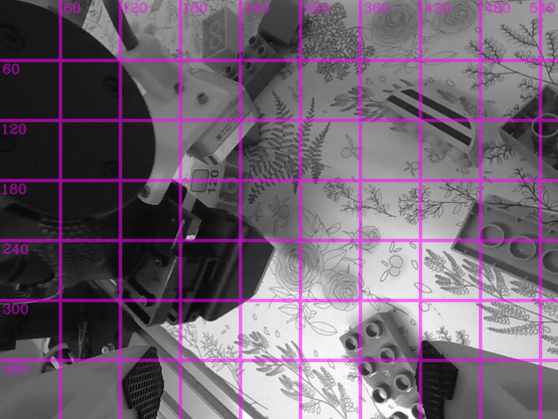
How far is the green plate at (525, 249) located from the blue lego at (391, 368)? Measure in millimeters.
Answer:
The distance of the green plate at (525, 249) from the blue lego at (391, 368) is about 98 mm.
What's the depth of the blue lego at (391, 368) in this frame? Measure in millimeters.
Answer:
From the viewpoint of this photo, the blue lego at (391, 368) is 221 mm away.
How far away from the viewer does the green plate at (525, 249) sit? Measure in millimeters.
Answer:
The green plate at (525, 249) is at a depth of 202 mm.
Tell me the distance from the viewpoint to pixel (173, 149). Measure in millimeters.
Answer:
Pixel (173, 149) sits 189 mm from the camera.
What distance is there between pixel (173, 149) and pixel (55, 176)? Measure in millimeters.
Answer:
The actual distance between pixel (173, 149) and pixel (55, 176) is close to 100 mm.
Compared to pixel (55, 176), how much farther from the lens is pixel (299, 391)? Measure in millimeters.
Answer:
The depth gap between pixel (55, 176) and the farther pixel (299, 391) is 181 mm.
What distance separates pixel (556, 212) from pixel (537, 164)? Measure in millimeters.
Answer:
The distance separating pixel (556, 212) and pixel (537, 164) is roughly 28 mm.
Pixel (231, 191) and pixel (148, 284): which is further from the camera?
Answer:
Ranking pixel (231, 191) and pixel (148, 284) by depth, the farther comes out as pixel (231, 191).
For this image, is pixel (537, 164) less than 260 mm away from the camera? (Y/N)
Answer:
Y.
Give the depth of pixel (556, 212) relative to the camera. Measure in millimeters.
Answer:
The depth at pixel (556, 212) is 205 mm.
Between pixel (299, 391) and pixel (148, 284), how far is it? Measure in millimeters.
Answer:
In the real scene, pixel (148, 284) and pixel (299, 391) are separated by 142 mm, point to point.
